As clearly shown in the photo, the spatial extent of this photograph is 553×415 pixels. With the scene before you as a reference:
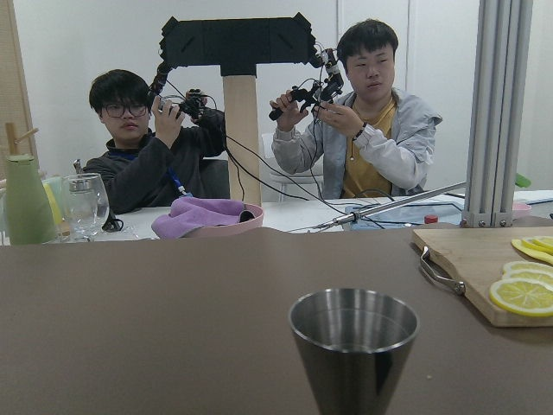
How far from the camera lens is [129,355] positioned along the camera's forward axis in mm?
328

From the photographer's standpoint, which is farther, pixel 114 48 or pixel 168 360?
pixel 114 48

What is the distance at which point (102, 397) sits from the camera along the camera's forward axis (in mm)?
280

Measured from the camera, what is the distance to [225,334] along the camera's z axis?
1.163 ft

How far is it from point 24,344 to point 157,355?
0.125m

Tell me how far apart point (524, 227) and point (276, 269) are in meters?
0.355

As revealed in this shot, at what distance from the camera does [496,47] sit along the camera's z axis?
1.795 ft

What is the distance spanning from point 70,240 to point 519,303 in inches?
26.76

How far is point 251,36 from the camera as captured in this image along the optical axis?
1.118 metres

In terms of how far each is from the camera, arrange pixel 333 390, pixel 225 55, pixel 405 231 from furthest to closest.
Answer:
pixel 225 55, pixel 405 231, pixel 333 390

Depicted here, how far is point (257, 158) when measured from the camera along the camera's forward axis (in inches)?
46.61

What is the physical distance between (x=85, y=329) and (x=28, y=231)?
393 mm

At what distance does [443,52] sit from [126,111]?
197.6 cm

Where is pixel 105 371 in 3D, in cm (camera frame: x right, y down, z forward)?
(-13.2, 12.4, 30.8)

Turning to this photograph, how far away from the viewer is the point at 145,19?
7.498 ft

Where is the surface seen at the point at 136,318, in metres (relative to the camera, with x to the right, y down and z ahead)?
(-0.136, 0.105, 0.387)

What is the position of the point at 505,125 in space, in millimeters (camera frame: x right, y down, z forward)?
(324, -119, 568)

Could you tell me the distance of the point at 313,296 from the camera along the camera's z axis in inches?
6.57

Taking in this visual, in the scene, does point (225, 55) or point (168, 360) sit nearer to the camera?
point (168, 360)

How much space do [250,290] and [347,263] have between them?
138 mm

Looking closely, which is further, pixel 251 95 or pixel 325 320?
pixel 251 95

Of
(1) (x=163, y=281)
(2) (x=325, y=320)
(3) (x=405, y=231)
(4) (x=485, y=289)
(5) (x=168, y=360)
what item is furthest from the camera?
(3) (x=405, y=231)

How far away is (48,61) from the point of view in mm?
2302
